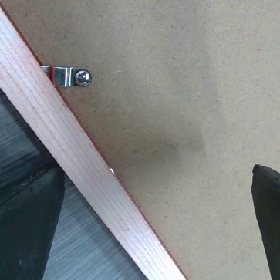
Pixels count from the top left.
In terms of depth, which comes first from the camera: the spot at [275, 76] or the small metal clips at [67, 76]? The small metal clips at [67, 76].
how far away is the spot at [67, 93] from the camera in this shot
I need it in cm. 14.4 cm.
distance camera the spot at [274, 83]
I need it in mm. 195 mm.
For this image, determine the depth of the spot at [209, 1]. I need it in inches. 6.3 in.
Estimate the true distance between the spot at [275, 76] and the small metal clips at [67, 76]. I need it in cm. 12.3 cm.
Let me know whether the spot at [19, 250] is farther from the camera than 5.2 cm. Yes.
